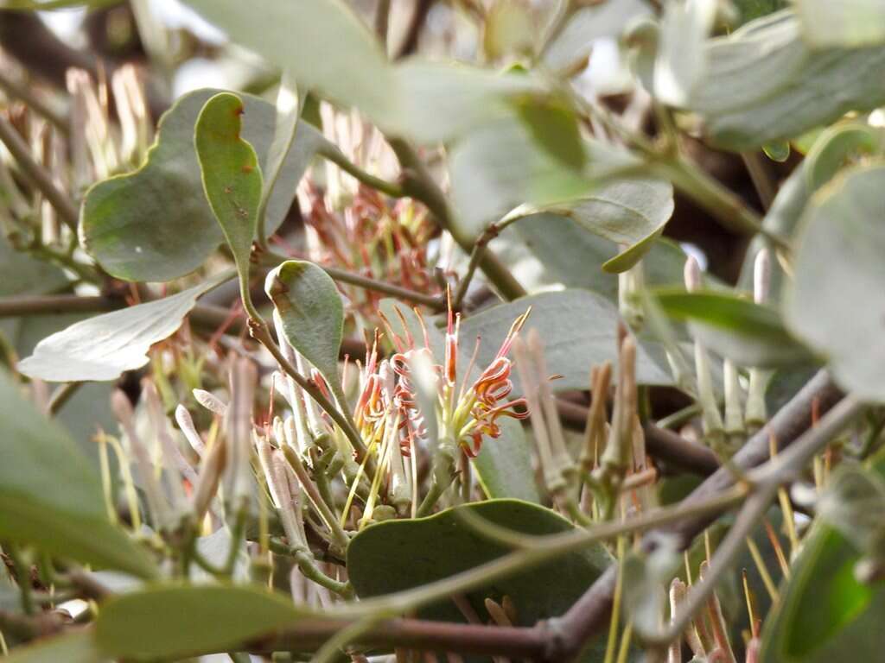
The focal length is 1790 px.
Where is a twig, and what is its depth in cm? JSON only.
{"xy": [714, 484], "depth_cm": 36.7}
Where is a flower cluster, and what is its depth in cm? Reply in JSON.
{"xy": [443, 388], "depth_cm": 42.6}
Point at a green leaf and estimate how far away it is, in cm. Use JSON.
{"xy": [467, 551], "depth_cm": 39.5}
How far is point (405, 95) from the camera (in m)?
0.301
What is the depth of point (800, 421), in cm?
40.2
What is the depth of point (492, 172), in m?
0.306
